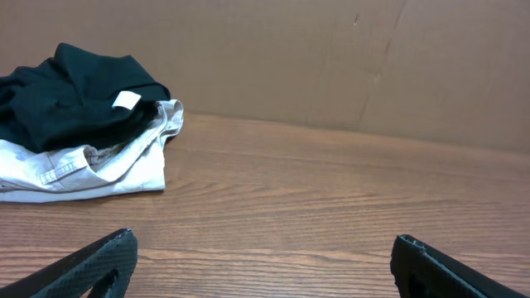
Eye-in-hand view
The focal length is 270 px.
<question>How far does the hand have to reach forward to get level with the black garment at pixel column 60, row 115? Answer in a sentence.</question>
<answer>The approach depth from the fingertips to the black garment at pixel column 60, row 115 is about 20.2 centimeters.</answer>
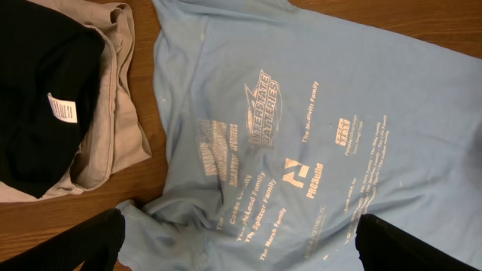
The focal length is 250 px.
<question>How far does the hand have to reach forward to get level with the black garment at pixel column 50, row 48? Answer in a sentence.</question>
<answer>The approach depth from the fingertips to the black garment at pixel column 50, row 48 is about 21.8 centimeters.</answer>
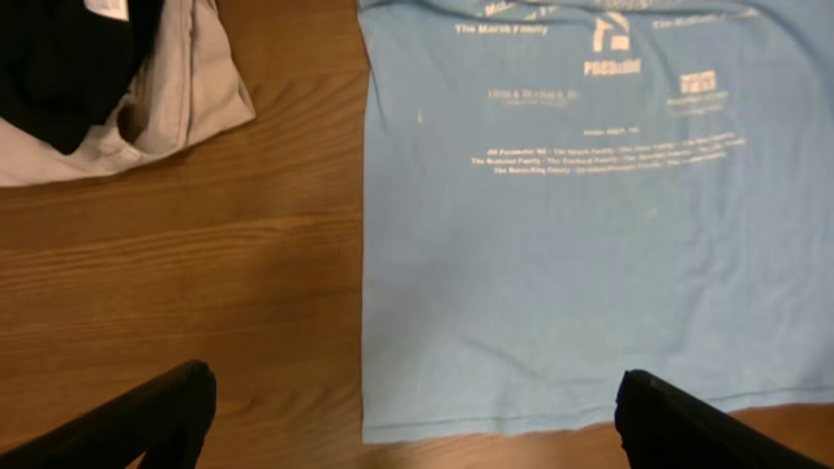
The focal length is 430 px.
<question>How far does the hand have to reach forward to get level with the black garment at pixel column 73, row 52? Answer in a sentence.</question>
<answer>The approach depth from the fingertips to the black garment at pixel column 73, row 52 is about 23.4 centimeters.</answer>
